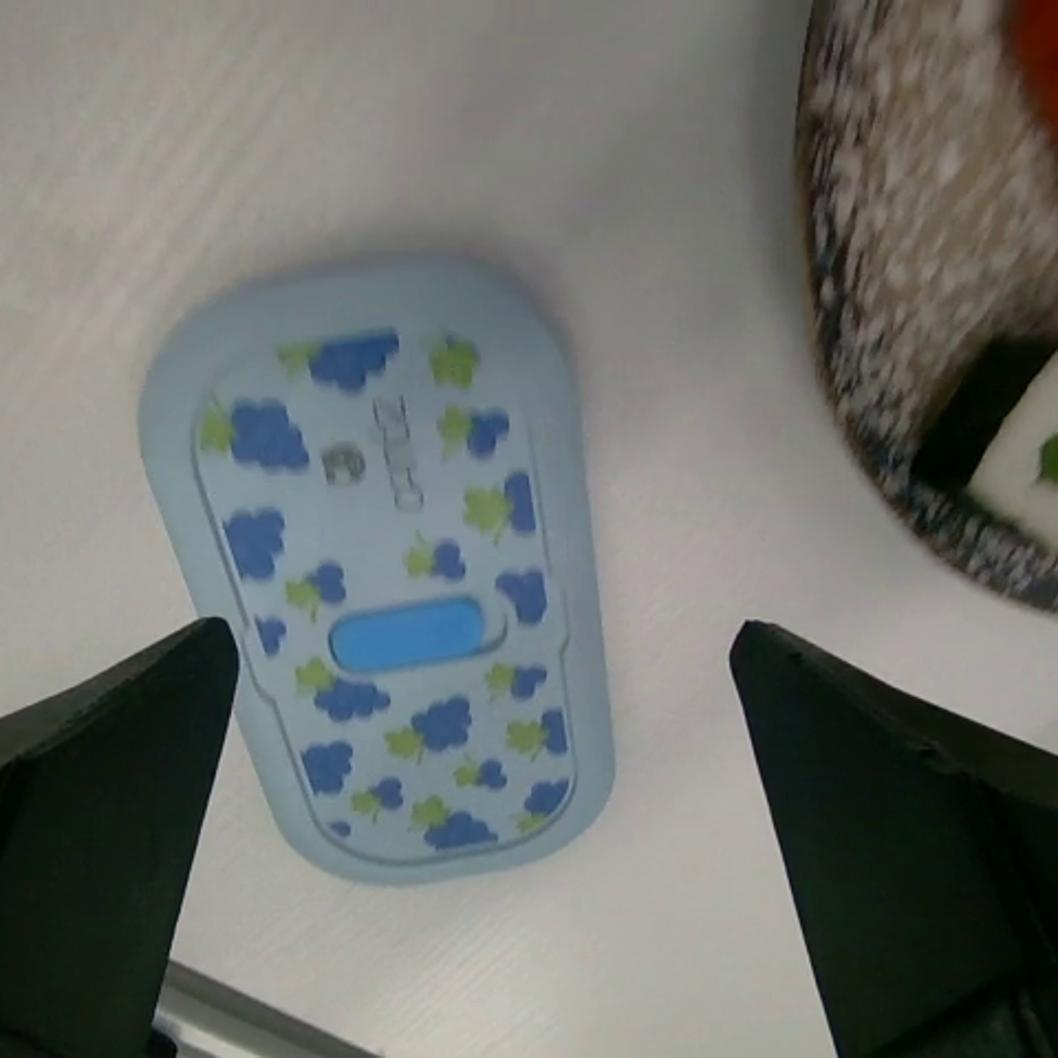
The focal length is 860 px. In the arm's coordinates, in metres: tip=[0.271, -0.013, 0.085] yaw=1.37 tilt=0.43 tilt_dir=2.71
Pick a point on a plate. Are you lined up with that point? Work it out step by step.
Plate: pixel (931, 186)
Going straight down, the gripper lands at: (465, 496)
Error right in the image ~ 0.102 m
Error up in the image ~ 0.072 m
Image right, in the arm's axes = (cos(yaw), sin(yaw)) = (cos(1.37), sin(1.37)) = (0.199, 0.980)
Image up, in the arm's axes = (-sin(yaw), cos(yaw)) = (-0.980, 0.199)
Move = error right * image right + error up * image up = 0.102 * (0.199, 0.980) + 0.072 * (-0.980, 0.199) = (-0.050, 0.114) m
Target = tip + move = (0.271, -0.013) + (-0.050, 0.114) = (0.221, 0.101) m
Distance to move = sqrt((-0.050)**2 + 0.114**2) = 0.124 m
Lined up (within 0.02 m)? 0.124 >= 0.02, so no
